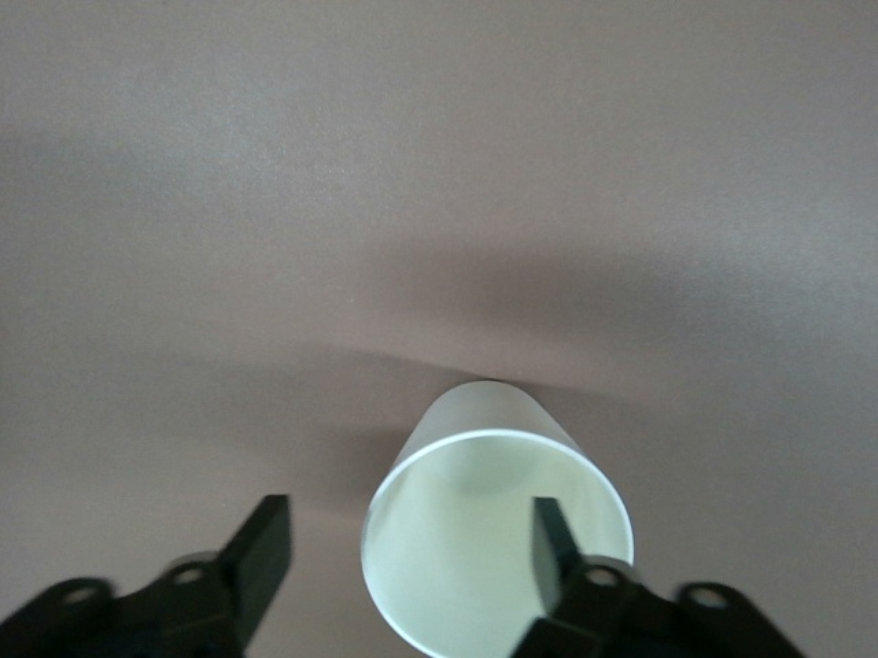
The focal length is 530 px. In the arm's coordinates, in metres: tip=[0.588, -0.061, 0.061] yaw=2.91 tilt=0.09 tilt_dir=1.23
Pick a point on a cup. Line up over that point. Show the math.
Cup: pixel (446, 531)
Where the gripper would land: (420, 455)
Offset right in the picture ~ 0.011 m
Offset up in the picture ~ -0.021 m
Picture right, in the arm's axes = (cos(yaw), sin(yaw)) = (cos(2.91), sin(2.91)) = (-0.973, 0.230)
Picture up, in the arm's axes = (-sin(yaw), cos(yaw)) = (-0.230, -0.973)
Move = offset right * picture right + offset up * picture up = 0.011 * (-0.973, 0.230) + (-0.021) * (-0.230, -0.973) = (-0.006, 0.023) m
Goal = tip + move = (0.588, -0.061) + (-0.006, 0.023) = (0.582, -0.038) m
Length of the move = sqrt((-0.006)**2 + 0.023**2) = 0.024 m
Already lined up (within 0.02 m)? 0.024 >= 0.02, so no
